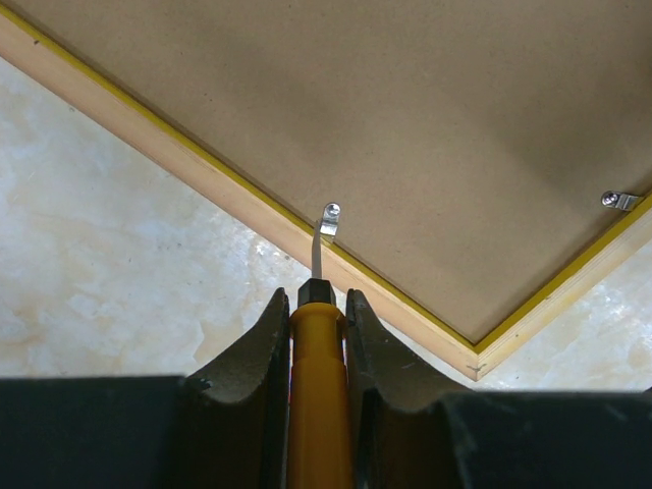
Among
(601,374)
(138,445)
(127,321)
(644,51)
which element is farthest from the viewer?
(601,374)

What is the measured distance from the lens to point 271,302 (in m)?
0.14

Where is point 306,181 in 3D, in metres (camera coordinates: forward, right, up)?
(0.211, -0.010, 0.030)

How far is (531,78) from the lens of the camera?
0.640 feet

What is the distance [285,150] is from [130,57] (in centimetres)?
7.6

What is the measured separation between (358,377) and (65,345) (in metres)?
0.23

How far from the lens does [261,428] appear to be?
74mm

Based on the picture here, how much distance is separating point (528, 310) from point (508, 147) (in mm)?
92

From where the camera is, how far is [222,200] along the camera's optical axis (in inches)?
7.94

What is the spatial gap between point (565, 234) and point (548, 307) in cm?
4.1

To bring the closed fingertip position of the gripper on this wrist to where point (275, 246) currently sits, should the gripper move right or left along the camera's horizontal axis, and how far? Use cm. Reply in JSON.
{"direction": "left", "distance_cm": 2.3}

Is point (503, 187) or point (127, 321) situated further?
point (127, 321)

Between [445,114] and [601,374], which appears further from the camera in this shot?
[601,374]

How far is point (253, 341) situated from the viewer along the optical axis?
4.00 inches

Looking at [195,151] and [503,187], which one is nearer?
[195,151]

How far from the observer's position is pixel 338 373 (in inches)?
4.12

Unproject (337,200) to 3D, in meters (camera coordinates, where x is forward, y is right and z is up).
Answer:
(0.215, 0.006, 0.022)

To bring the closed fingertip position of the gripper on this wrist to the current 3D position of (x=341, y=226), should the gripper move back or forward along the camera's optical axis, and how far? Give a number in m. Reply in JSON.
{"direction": "forward", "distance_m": 0.071}

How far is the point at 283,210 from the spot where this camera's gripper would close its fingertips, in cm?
7.4

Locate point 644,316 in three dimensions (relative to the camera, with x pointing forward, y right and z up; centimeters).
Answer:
(25.9, 18.8, -4.2)

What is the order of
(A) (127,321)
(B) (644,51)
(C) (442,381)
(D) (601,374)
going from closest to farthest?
(C) (442,381), (B) (644,51), (A) (127,321), (D) (601,374)

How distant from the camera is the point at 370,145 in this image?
0.668ft

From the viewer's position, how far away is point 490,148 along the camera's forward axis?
20.8 centimetres

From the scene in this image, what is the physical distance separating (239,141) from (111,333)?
141mm

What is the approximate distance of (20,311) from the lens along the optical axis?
24.6 centimetres

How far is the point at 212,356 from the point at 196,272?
0.06 metres

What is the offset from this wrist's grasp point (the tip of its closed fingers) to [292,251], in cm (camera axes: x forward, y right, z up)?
(6.6, -1.5, 1.6)
